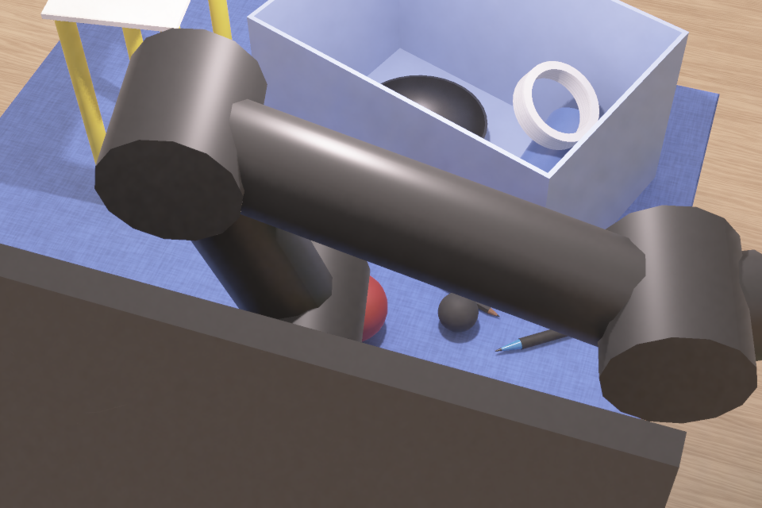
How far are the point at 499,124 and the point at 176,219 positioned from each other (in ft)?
2.19

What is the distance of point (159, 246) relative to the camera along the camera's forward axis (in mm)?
1367

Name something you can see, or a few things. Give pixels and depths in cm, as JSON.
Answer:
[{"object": "ball", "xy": [457, 313], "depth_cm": 125.5}]

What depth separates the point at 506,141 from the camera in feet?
4.79

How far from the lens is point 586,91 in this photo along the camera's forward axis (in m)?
1.34

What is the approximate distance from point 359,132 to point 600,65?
0.29 meters

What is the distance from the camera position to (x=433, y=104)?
1478mm

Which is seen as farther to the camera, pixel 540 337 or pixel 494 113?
pixel 494 113

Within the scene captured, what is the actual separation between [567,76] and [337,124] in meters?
0.26

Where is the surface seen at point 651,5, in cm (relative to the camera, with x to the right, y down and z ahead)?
(63.1, -58.1, 283.4)

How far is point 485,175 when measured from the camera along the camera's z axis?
1.19 metres

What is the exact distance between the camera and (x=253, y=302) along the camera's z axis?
3.273 ft

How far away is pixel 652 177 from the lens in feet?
4.64

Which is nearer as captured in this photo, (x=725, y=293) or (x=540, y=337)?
(x=725, y=293)

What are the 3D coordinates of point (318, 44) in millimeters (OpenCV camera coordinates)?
(-72, -243, 1407)

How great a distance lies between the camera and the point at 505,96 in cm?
149.5

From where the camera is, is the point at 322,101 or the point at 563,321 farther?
the point at 322,101

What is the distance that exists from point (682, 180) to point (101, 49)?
75.6 centimetres
